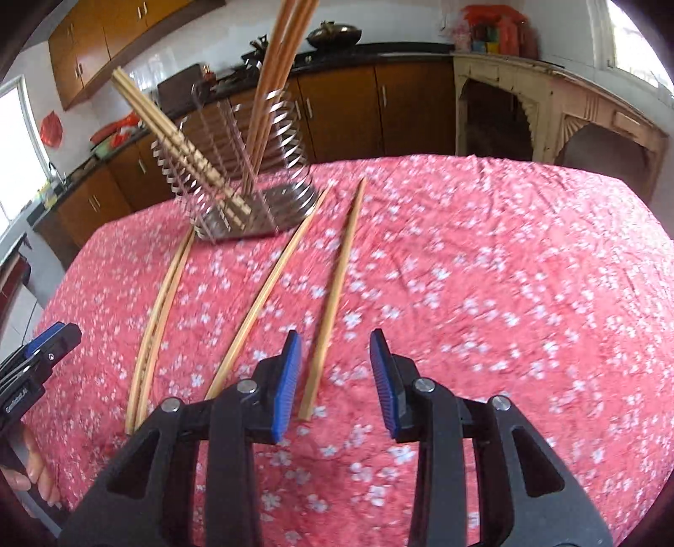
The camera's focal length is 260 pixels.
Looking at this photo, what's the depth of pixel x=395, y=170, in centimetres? about 29.8 cm
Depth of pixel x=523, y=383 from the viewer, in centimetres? about 11.5 cm
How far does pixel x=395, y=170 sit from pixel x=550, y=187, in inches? about 8.8 in
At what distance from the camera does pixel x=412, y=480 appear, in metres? about 0.096 m
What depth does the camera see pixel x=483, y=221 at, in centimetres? about 21.6 cm
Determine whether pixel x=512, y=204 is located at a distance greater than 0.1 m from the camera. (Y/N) Y
